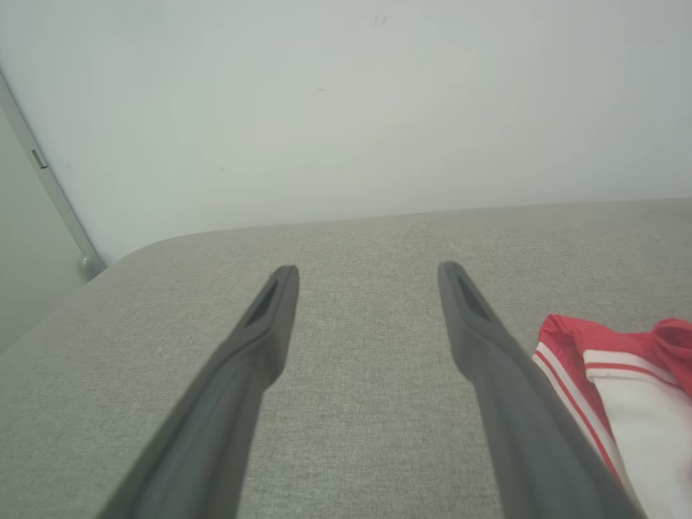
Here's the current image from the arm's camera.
Q1. Distance of the vertical metal strip at (x=27, y=151) from camera < 50 inches? Answer yes or no.
A1. Yes.

Q2. depth of the garment at (x=682, y=404)
A2. Around 6.5 inches.

Q3. what is distance of the spot at (x=45, y=146) to the camera
A3. Around 28.3 inches.

Q4. Compute the depth of the spot at (x=81, y=251) in camera coordinates.
A4. Around 32.0 inches.

Q5. distance the vertical metal strip at (x=27, y=151) and the garment at (x=682, y=404)
A5. Around 38.6 inches.

Q6. Depth estimate for the spot at (x=210, y=33), please.
A6. Around 22.4 inches.

Q7. Depth reading at the spot at (x=157, y=207)?
A7. Around 29.9 inches.

